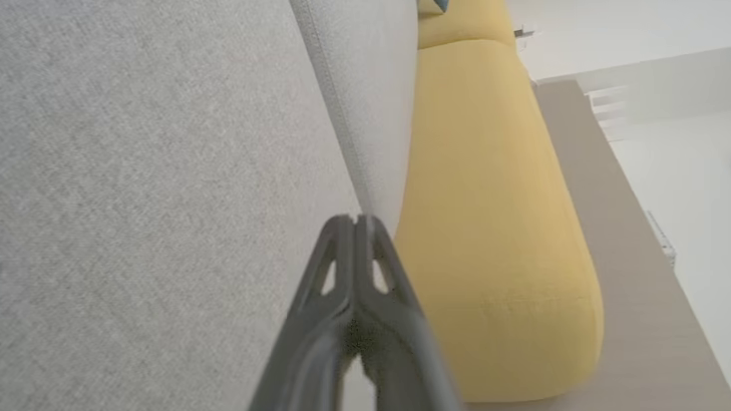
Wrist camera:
### How far from the camera would you say point (440, 184) is in meters?
1.04

### Camera distance of point (473, 152) in meters?
1.11

### Please determine how far apart point (583, 42) and point (464, 89) are. (Unit: meters)
1.07

### which is deeper point (464, 89) or point (454, 360)
point (464, 89)

### depth of point (583, 42)
(Unit: meters)
2.12

### Need to know how much deeper point (563, 39) is than point (438, 41). (Unit: meters)
0.47

### Measure the straight-line distance from point (563, 39) to point (473, 152). (Unit: meters)
1.40

